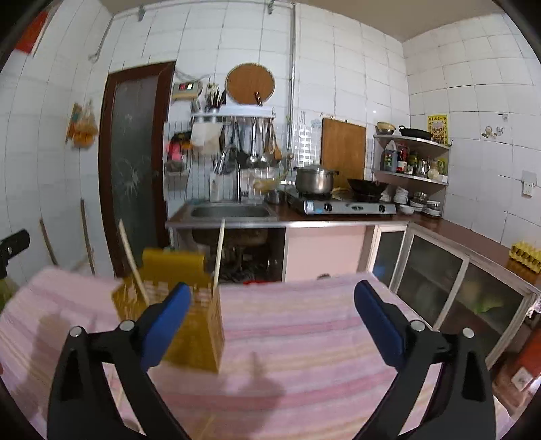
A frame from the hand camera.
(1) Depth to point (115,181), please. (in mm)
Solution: 1335 millimetres
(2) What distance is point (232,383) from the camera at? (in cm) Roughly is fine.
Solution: 23 centimetres
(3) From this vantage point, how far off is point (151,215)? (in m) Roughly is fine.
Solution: 1.48 metres
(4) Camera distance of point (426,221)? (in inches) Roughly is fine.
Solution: 49 inches
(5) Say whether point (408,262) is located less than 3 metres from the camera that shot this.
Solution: Yep
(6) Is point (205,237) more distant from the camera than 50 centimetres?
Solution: Yep
